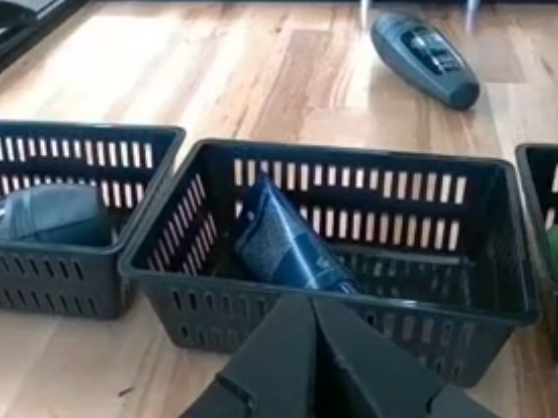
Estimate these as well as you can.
The point at x=9, y=348 or the point at x=229, y=77, farther from camera? Answer: The point at x=229, y=77.
Need depth of the point at x=435, y=146 from the camera. Measure in cm. Answer: 44.7 cm.
Need depth of the point at x=508, y=172 from the camera. Measure in cm. Answer: 30.9 cm.
How far does the point at x=548, y=269 lie from the point of view of this shot (cm)? Answer: 25.2 cm.
